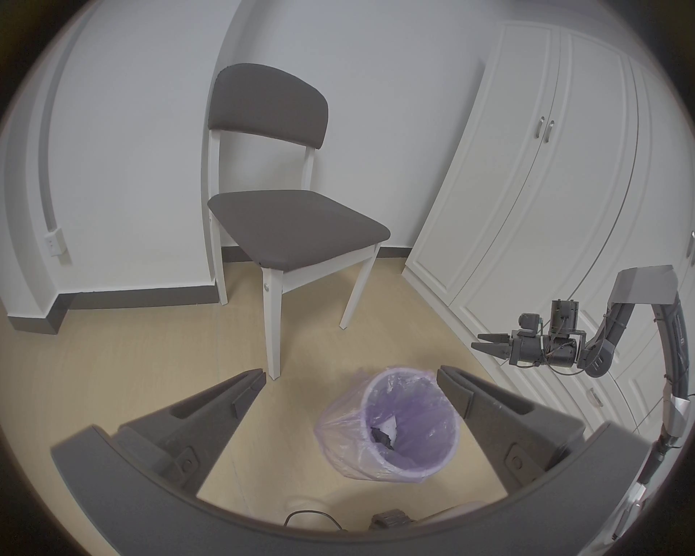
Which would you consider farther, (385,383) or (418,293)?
(418,293)

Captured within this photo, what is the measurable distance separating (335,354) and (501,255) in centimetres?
81.0

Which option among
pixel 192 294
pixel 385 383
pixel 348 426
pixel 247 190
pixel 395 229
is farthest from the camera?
pixel 395 229

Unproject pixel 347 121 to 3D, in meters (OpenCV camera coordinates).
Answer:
(0.005, -0.709, 0.689)

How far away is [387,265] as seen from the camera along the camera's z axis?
50.94 inches

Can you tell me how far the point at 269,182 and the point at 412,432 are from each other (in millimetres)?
993

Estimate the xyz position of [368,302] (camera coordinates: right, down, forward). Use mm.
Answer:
(110, 118, 925)

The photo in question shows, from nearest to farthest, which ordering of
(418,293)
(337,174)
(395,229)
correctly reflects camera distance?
(337,174) → (418,293) → (395,229)

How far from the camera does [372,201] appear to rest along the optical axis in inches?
40.37

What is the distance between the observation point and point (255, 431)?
374 mm

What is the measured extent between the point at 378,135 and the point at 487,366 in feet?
4.148

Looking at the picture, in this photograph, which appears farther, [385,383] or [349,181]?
[349,181]

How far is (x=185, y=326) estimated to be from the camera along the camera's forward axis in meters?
0.527

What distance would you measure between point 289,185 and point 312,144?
270mm

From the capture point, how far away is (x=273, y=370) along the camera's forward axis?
466mm

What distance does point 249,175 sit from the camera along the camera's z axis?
67.0cm

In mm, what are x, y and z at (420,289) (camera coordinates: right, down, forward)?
(453, 65, 1103)

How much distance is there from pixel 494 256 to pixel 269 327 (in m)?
0.910

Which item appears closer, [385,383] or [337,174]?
[385,383]

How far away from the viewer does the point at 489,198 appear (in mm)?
683

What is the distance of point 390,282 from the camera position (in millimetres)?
1127

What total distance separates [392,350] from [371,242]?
0.495 meters

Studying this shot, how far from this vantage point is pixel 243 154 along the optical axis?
60.5 cm
